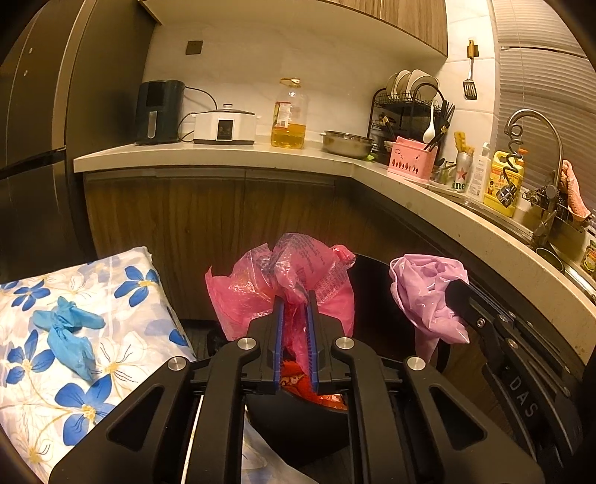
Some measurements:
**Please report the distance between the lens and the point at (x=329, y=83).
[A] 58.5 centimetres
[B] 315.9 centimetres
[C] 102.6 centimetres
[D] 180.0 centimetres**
C

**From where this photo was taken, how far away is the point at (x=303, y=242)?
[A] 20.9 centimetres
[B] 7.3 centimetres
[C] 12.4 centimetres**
C

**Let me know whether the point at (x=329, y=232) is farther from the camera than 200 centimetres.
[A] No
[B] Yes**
A

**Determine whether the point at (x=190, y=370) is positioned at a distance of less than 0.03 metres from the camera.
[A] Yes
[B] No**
B

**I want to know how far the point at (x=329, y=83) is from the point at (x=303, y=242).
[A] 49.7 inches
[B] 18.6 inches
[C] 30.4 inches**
A

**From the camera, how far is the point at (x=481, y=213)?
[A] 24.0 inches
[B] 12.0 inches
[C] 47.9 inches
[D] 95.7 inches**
A

